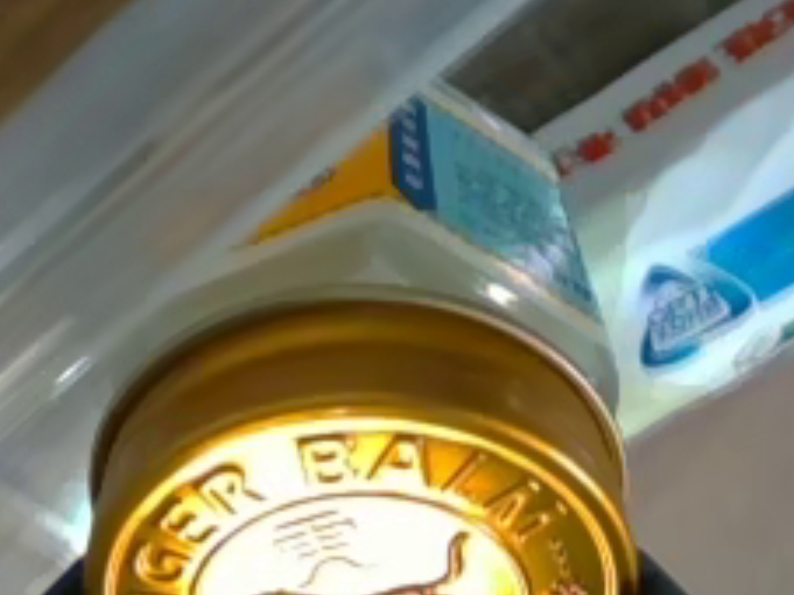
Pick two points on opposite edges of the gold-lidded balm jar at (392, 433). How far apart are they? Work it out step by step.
Actual size ≈ 3.8 cm
Opposite edges: (95, 471), (605, 406)
Apparent size = √((605 − 95)² + (471 − 406)²) = 514 px
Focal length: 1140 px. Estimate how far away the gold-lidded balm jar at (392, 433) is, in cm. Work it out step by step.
Depth = focal length × actual size ÷ apparent size = 1140 × 3.8 ÷ 514 = 8.4 cm
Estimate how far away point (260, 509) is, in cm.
7.9
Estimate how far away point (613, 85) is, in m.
0.179
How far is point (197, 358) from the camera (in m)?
0.083
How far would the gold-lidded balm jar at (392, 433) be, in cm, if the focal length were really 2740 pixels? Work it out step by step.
Depth = focal length × actual size ÷ apparent size = 2740 × 3.8 ÷ 514 = 20.3 cm
